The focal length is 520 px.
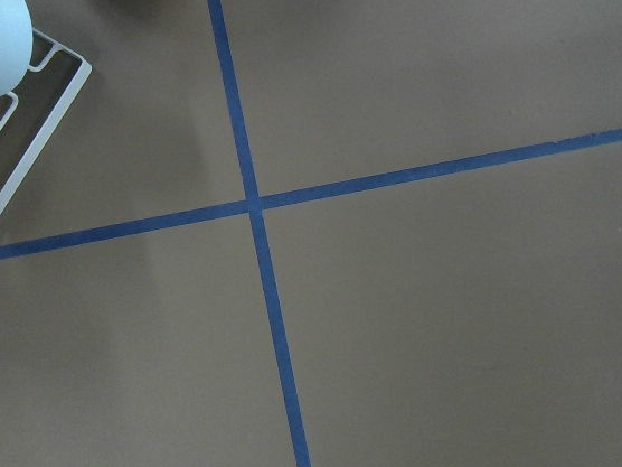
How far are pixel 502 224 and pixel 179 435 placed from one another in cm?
28.8

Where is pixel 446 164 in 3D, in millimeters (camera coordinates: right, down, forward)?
(105, -54, 401)

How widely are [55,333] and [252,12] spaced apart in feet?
0.922

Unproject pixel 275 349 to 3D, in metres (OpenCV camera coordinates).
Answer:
(-0.026, 0.088, 0.394)

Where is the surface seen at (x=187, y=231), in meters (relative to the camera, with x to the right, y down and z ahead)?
(-0.092, -0.002, 0.392)

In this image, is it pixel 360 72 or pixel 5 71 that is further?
pixel 360 72

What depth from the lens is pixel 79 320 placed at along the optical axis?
1.279 feet

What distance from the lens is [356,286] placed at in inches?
15.21

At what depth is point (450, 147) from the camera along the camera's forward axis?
393 millimetres

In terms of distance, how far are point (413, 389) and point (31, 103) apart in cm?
36.1

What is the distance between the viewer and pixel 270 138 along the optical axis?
390 millimetres

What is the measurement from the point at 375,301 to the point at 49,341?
0.795 ft

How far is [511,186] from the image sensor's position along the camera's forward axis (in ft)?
1.290

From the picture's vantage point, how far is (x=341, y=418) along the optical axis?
1.283 ft

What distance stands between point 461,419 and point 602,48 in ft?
1.000

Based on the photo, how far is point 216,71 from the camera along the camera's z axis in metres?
0.396

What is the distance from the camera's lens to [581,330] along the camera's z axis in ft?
1.272

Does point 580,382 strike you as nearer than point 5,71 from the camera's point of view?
No

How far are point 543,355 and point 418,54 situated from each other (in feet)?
0.807

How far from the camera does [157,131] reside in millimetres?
390

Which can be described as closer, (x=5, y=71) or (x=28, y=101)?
(x=5, y=71)
